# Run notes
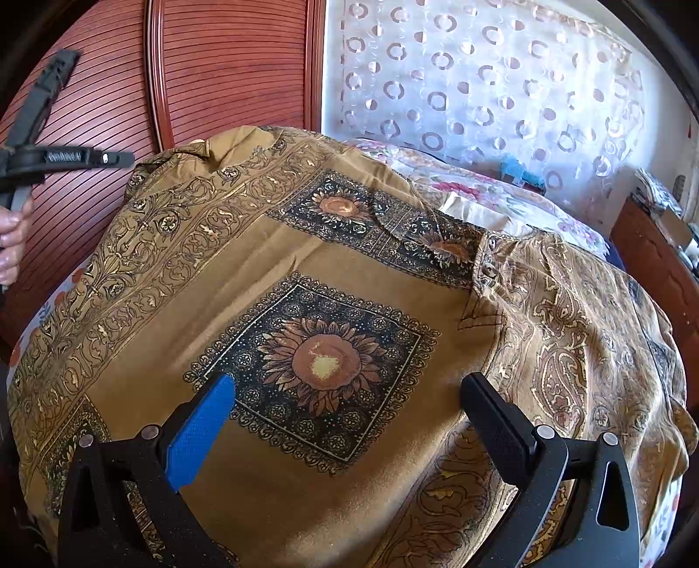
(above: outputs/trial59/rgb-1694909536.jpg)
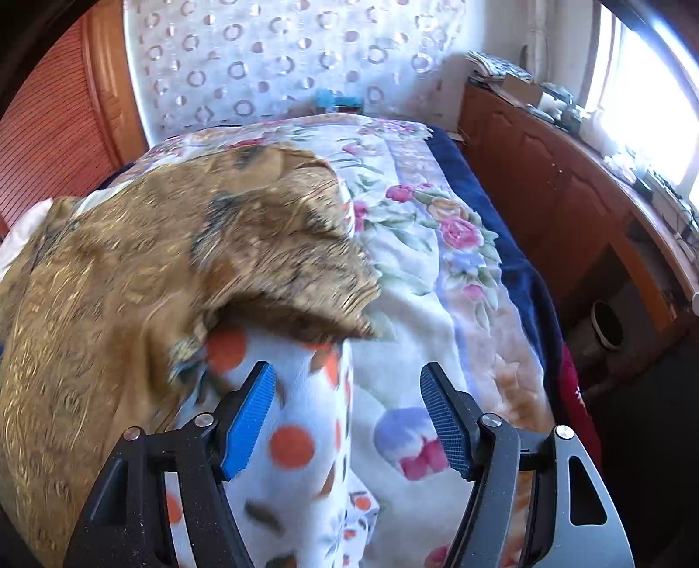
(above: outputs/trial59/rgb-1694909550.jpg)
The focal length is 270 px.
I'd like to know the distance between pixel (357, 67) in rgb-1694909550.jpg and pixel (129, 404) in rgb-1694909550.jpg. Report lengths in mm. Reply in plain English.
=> The direct distance between pixel (357, 67) in rgb-1694909550.jpg and pixel (129, 404) in rgb-1694909550.jpg works out to 1898mm.
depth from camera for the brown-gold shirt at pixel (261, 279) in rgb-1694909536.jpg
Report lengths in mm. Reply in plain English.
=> From the lens, the brown-gold shirt at pixel (261, 279) in rgb-1694909536.jpg is about 190mm away.
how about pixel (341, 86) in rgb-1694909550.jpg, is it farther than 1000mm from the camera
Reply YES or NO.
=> YES
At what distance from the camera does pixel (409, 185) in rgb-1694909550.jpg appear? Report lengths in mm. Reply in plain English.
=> The camera depth at pixel (409, 185) in rgb-1694909550.jpg is 660mm.
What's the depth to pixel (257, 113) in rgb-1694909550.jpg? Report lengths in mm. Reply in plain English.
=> Looking through the camera, pixel (257, 113) in rgb-1694909550.jpg is about 1445mm away.
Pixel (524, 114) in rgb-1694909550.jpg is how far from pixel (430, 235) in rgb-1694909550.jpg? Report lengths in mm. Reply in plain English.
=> From pixel (430, 235) in rgb-1694909550.jpg to pixel (524, 114) in rgb-1694909550.jpg it is 1044mm.
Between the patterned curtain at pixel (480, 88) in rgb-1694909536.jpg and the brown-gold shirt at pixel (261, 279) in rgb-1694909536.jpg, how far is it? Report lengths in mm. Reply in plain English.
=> Measured point to point, the brown-gold shirt at pixel (261, 279) in rgb-1694909536.jpg and the patterned curtain at pixel (480, 88) in rgb-1694909536.jpg are 1857mm apart.
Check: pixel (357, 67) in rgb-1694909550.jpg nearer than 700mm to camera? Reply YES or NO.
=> NO
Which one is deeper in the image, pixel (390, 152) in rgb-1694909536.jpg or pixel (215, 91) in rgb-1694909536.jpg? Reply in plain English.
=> In terms of distance to the camera, between pixel (215, 91) in rgb-1694909536.jpg and pixel (390, 152) in rgb-1694909536.jpg the larger belongs to pixel (390, 152) in rgb-1694909536.jpg.
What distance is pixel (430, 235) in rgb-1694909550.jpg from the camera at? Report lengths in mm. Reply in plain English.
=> From the lens, pixel (430, 235) in rgb-1694909550.jpg is about 532mm away.
